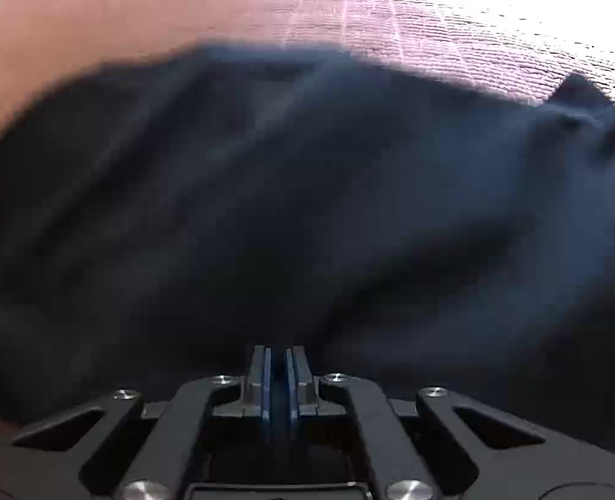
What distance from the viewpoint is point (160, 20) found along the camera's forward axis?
52.3 cm

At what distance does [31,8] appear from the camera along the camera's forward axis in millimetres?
699

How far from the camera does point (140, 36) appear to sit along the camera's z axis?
1.594ft

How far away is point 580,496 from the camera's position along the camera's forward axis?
53 millimetres

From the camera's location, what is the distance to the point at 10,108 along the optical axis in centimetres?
39.1

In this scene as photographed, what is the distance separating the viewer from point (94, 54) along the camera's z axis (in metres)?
0.460

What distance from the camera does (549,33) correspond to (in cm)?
48.7

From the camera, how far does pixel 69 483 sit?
2.15 inches

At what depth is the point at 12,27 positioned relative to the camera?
624mm

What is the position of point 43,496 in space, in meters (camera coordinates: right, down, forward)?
(-0.039, 0.037, 0.051)
